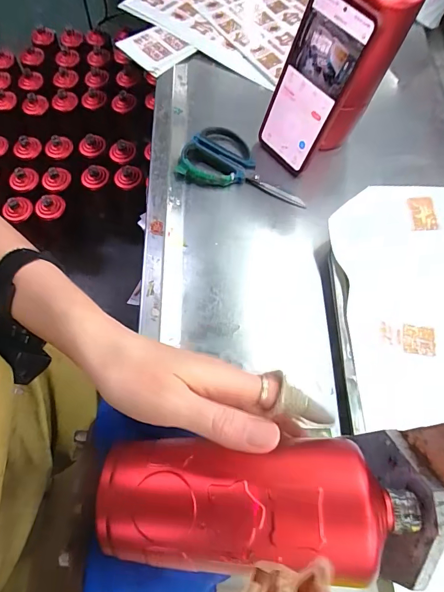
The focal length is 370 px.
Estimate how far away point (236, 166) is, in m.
0.46
